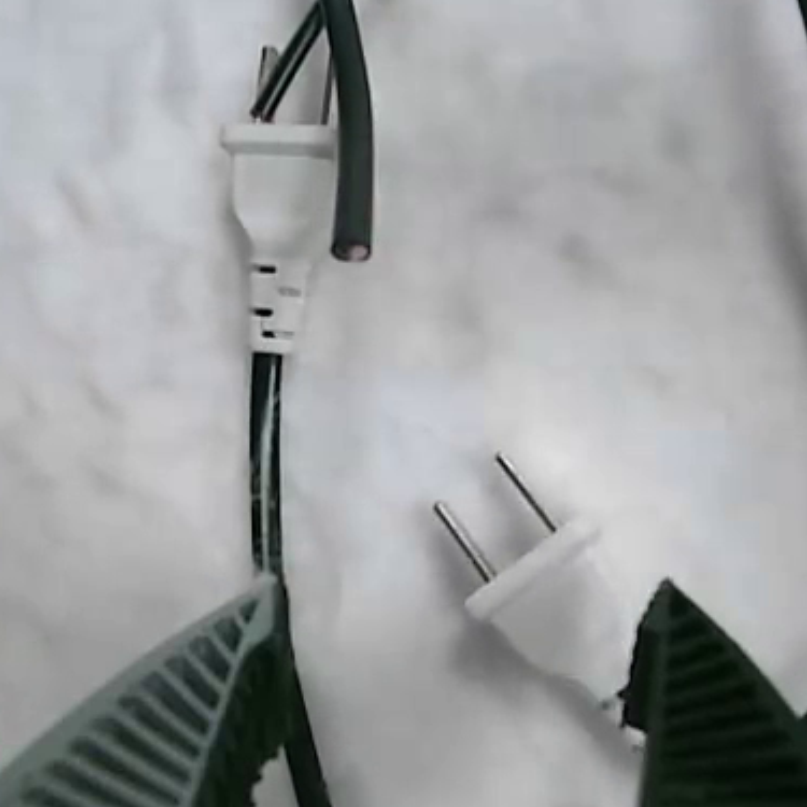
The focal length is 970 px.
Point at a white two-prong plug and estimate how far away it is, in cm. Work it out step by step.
Position in the image: (564, 605)
Edge pixels: (507, 640), (598, 528)
Span in pixels = √((598 - 507)² + (640 - 528)²) = 144 px
Physical span ≈ 2.2 cm
Distance from the camera = focal length · physical span / span in pixels = 970 · 2.2 / 144 = 14.8 cm
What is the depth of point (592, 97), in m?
0.156
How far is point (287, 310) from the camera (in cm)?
16.1
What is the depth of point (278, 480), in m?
0.164
